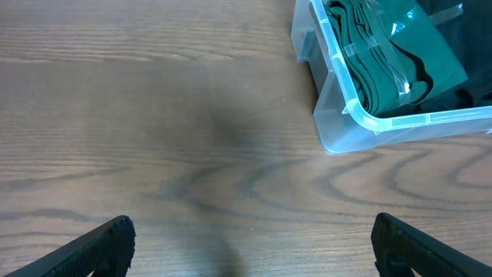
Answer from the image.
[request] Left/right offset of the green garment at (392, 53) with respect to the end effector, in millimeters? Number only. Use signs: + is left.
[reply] -163
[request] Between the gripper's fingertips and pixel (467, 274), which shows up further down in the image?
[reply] pixel (467, 274)
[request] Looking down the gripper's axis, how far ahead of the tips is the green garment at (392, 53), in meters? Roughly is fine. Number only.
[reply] 0.22
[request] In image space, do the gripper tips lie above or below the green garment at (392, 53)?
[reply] below
